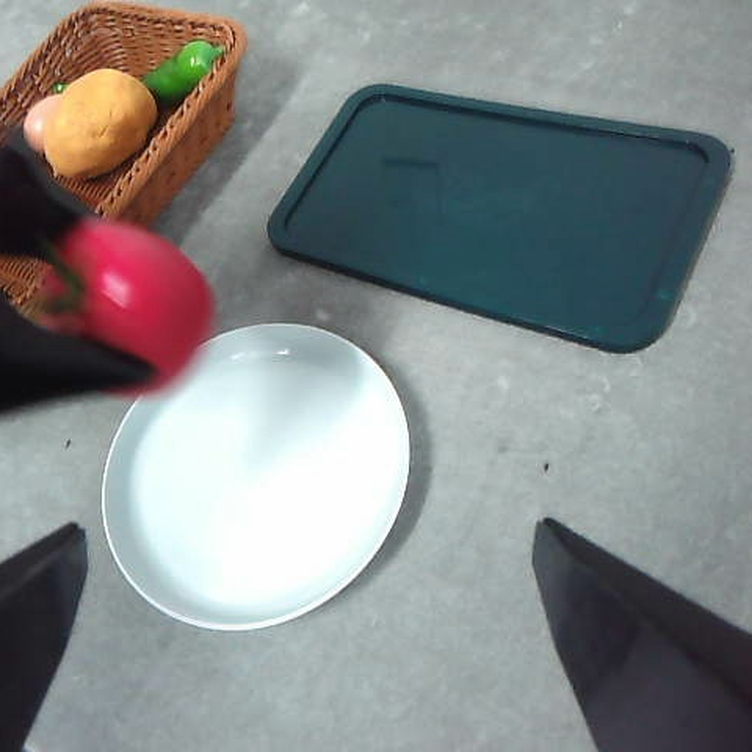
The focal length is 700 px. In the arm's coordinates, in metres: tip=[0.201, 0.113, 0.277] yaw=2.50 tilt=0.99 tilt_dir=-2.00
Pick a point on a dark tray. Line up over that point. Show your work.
Dark tray: pixel (553, 223)
Spot straight below the gripper: (481, 731)
Gap right in the picture ≈ 0.084 m
Gap up in the picture ≈ 0.281 m
Picture right, in the arm's axes = (cos(yaw), sin(yaw)) = (cos(2.50), sin(2.50)) = (-0.801, 0.598)
Picture up, in the arm's axes = (-sin(yaw), cos(yaw)) = (-0.598, -0.801)
Move = gap right * picture right + gap up * picture up = 0.084 * (-0.801, 0.598) + 0.281 * (-0.598, -0.801) = (-0.235, -0.175) m
Target = tip + move = (0.201, 0.113) + (-0.235, -0.175) = (-0.034, -0.062) m
Length of the move = sqrt((-0.235)^2 + (-0.175)^2) = 0.293 m
Lined up to begin with (within 0.02 m)? 0.293 >= 0.02, so no
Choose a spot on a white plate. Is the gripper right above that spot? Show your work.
White plate: pixel (254, 481)
Spot straight below the gripper: (481, 731)
Gap right in the picture ≈ -0.112 m
Gap up in the picture ≈ 0.133 m
Picture right, in the arm's axes = (cos(yaw), sin(yaw)) = (cos(2.50), sin(2.50)) = (-0.801, 0.598)
Picture up, in the arm's axes = (-sin(yaw), cos(yaw)) = (-0.598, -0.801)
Move = gap right * picture right + gap up * picture up = -0.112 * (-0.801, 0.598) + 0.133 * (-0.598, -0.801) = (0.010, -0.174) m
Target = tip + move = (0.201, 0.113) + (0.010, -0.174) = (0.211, -0.061) m
Length of the move = sqrt(0.010^2 + (-0.174)^2) = 0.174 m
Lined up (within 0.02 m)? 0.174 >= 0.02, so no
